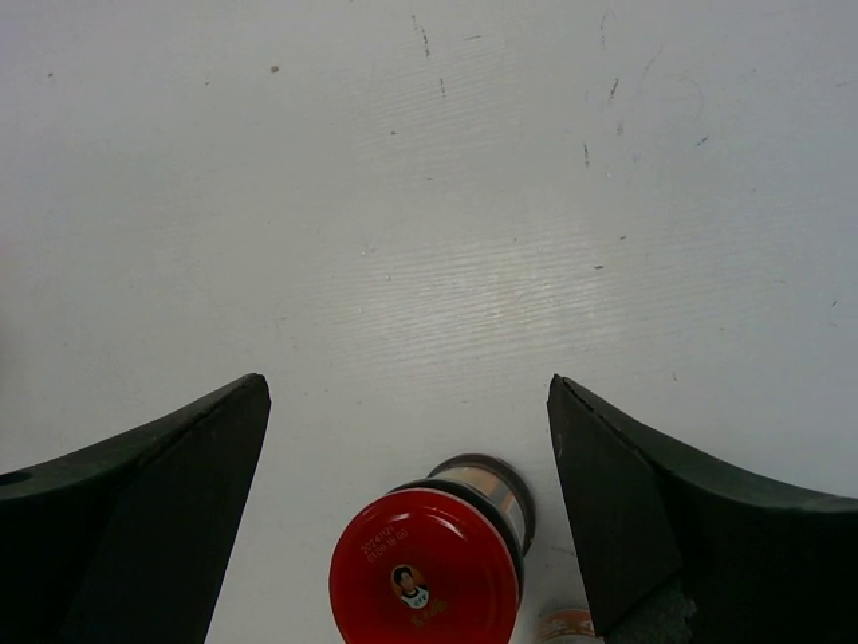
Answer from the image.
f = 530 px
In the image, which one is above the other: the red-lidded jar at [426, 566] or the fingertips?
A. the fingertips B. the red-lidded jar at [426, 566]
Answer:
A
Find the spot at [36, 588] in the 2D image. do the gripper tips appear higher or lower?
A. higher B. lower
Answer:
A
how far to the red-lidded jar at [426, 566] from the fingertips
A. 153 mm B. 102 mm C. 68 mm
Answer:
C
